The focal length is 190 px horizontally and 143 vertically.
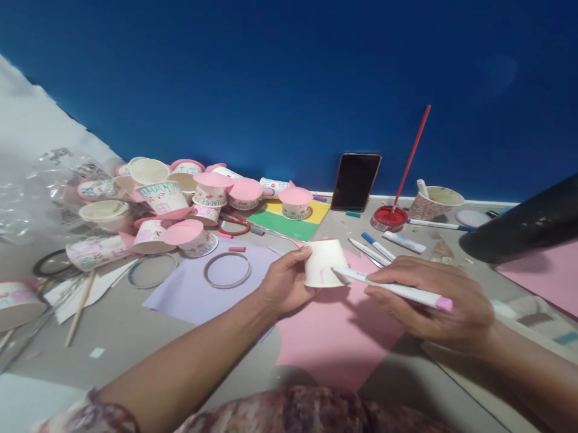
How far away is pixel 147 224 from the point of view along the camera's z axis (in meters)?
0.359

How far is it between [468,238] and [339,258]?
28.8cm

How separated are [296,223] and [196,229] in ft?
0.795

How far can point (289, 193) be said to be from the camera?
385 mm

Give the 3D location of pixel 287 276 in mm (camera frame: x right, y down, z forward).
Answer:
(-1, 107, 255)

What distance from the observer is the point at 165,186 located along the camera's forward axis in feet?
1.072

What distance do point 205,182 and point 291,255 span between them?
0.249 m

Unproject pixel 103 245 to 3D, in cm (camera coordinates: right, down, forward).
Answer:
(-31.8, 6.6, 33.1)

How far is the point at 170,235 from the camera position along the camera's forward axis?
1.077 ft

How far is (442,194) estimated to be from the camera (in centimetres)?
38.9

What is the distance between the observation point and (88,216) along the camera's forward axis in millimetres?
317

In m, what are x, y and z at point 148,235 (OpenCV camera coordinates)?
(-0.250, 0.044, 0.342)

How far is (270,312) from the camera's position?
25.3 centimetres

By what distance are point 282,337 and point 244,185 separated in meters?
0.350

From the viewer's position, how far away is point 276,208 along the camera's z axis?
1.510ft

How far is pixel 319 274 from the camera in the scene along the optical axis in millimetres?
243

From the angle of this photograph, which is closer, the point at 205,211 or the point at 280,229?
the point at 205,211

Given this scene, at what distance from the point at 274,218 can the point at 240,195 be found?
0.437ft

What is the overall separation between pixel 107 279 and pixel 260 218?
0.326 m

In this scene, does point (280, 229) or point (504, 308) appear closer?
point (504, 308)
